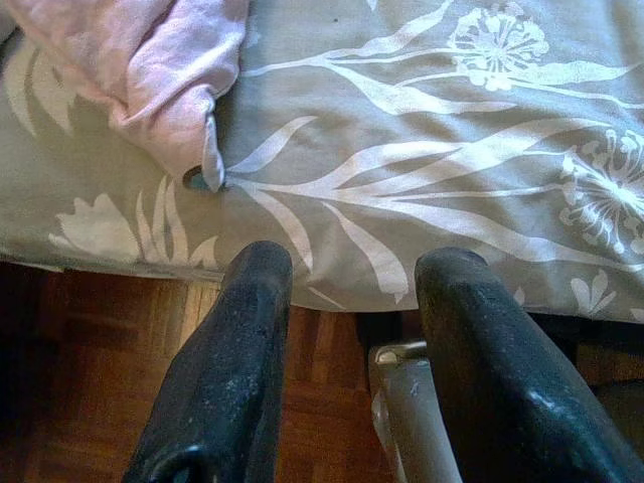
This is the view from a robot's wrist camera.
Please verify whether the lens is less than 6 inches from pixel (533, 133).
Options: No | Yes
No
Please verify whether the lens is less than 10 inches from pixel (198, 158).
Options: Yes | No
Yes
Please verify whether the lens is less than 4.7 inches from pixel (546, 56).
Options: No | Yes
No
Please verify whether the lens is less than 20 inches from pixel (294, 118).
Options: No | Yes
Yes
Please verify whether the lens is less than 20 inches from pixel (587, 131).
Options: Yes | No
Yes
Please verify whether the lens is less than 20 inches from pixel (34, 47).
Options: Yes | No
Yes
